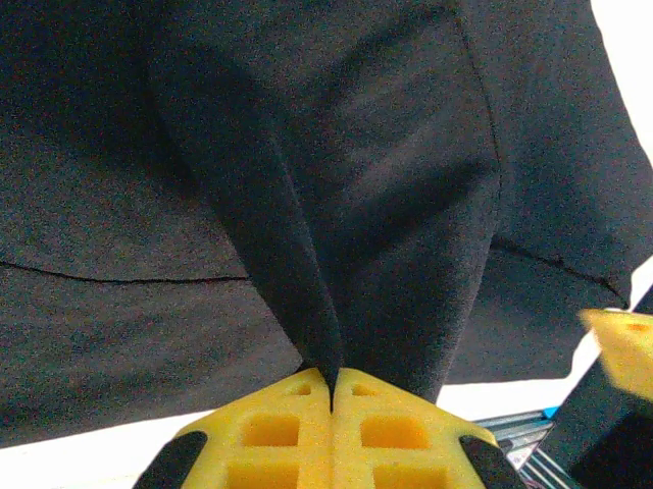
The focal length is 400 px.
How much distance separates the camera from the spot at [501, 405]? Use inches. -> 19.4 inches
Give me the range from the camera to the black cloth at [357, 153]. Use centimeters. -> 16.5 centimeters
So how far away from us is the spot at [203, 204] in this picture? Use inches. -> 5.6 inches
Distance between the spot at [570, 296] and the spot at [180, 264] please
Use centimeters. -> 41.8 centimeters
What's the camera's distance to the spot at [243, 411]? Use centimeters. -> 7.1 centimeters
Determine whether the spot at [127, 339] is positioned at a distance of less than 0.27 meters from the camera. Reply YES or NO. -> YES
